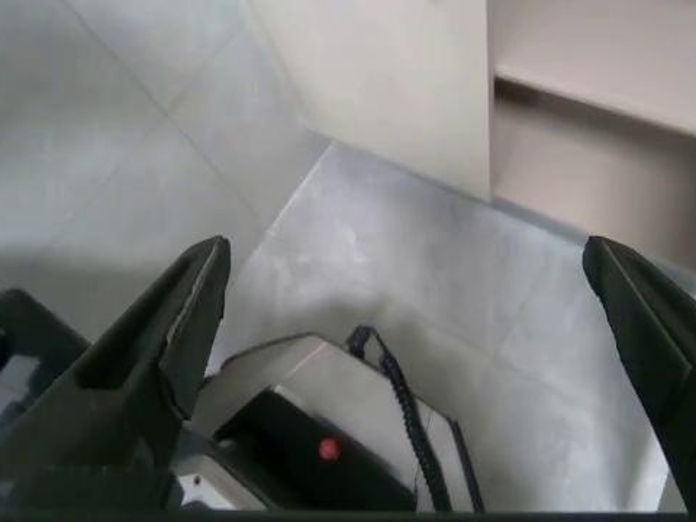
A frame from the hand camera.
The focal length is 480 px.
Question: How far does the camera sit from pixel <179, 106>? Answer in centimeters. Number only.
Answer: 74.5

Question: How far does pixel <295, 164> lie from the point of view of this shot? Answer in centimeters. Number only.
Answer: 100.4

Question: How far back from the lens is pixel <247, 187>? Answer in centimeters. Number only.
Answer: 93.9

